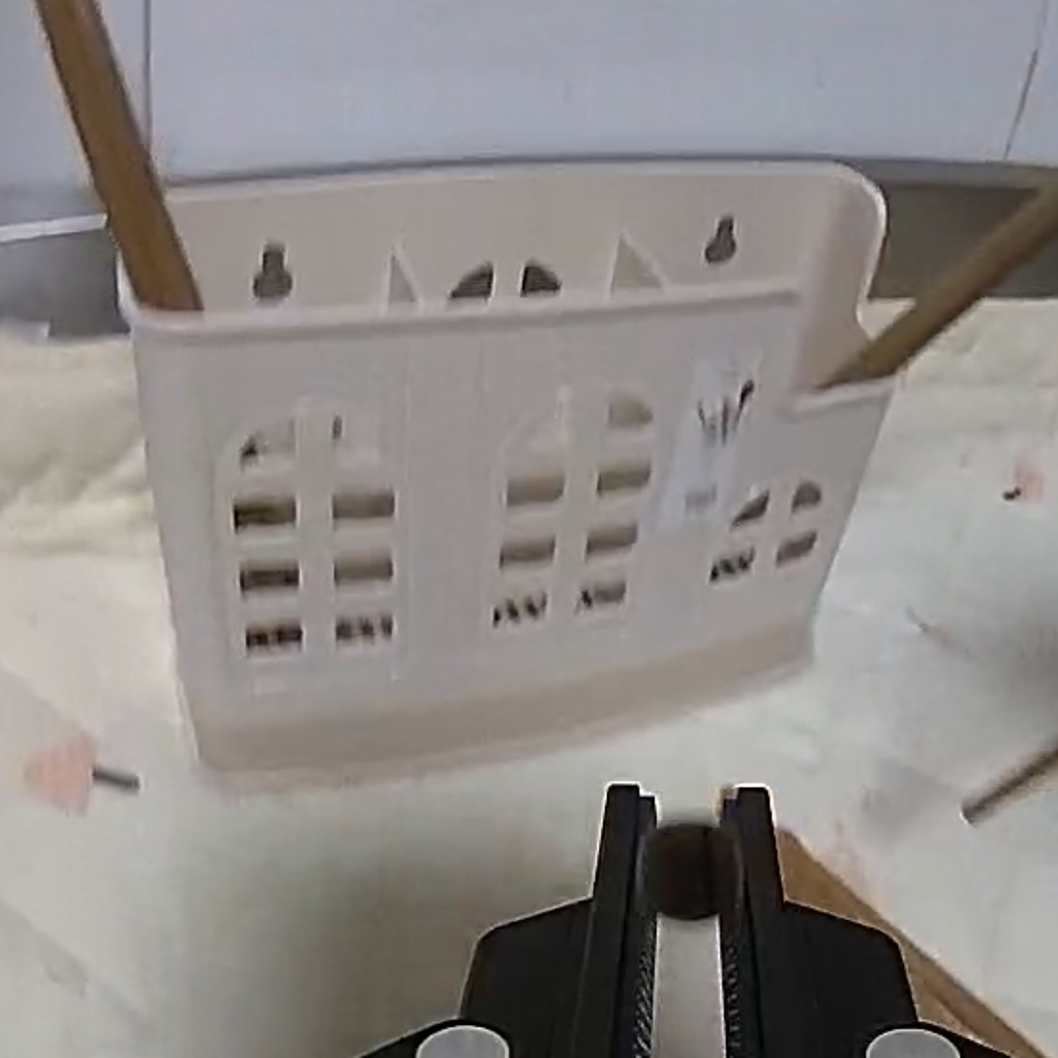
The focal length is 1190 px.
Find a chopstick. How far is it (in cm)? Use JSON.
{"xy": [160, 275], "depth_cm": 21.1}
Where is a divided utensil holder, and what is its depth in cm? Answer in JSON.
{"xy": [490, 450], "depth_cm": 25.3}
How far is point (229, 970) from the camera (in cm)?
25.0
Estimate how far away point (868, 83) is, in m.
0.411
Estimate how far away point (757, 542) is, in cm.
31.7
